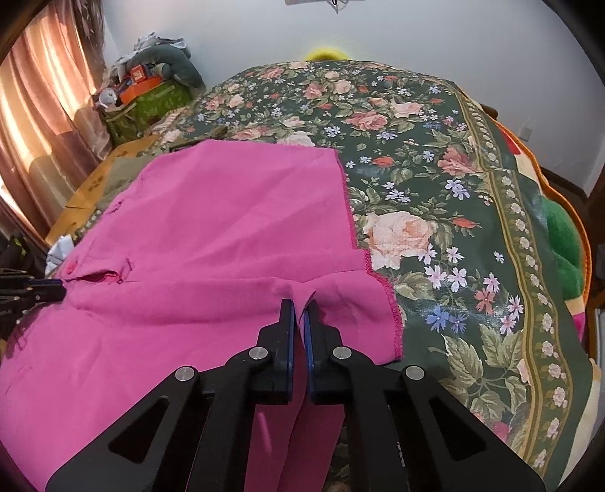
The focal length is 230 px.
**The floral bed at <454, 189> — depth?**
17.1 cm

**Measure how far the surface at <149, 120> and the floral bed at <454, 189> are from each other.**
156.6 cm

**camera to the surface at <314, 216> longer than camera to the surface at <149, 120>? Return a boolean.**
false

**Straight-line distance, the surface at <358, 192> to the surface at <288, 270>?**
11.8 cm

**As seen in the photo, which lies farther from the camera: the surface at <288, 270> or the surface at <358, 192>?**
the surface at <358, 192>

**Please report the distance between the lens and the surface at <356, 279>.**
11.9 cm

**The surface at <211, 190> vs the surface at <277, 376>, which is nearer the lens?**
the surface at <277, 376>

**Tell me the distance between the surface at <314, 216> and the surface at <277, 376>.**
13.0 cm

